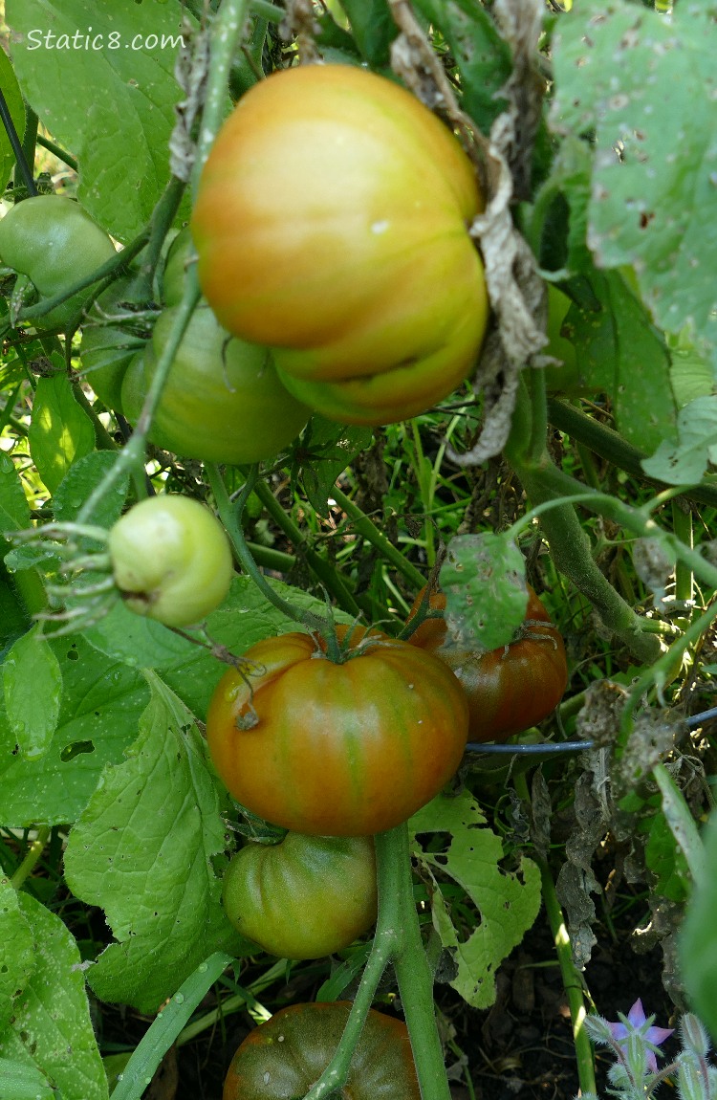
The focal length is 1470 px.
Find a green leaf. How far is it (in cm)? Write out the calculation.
Position in the image: (158, 858)
Edges: (144, 1010), (161, 683)
Apparent span = sqrt((161 - 144)^2 + (1010 - 683)^2) = 327 px
Real span ≈ 13.2 cm
Depth = focal length * real span / apparent span = 1470 * 13.2 / 327 = 59.3 cm
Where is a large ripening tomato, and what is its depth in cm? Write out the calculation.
Position in the image: (343, 240)
Edges: (280, 72), (409, 415)
Apparent span = sqrt((409 - 280)^2 + (415 - 72)^2) = 366 px
Real span ≈ 9.8 cm
Depth = focal length * real span / apparent span = 1470 * 9.8 / 366 = 39.4 cm
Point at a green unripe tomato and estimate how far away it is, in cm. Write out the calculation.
Position in the image: (214, 396)
Edges: (140, 354), (293, 438)
Apparent span = sqrt((293 - 140)^2 + (438 - 354)^2) = 175 px
Real span ≈ 5.4 cm
Depth = focal length * real span / apparent span = 1470 * 5.4 / 175 = 45.4 cm
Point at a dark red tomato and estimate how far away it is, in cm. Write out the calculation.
Position in the image: (336, 734)
Edges: (209, 740), (467, 725)
Apparent span = sqrt((467 - 209)^2 + (740 - 725)^2) = 258 px
Real span ≈ 9.3 cm
Depth = focal length * real span / apparent span = 1470 * 9.3 / 258 = 53.0 cm
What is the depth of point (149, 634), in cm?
46.9
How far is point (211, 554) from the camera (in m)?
0.404
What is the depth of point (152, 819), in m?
0.593
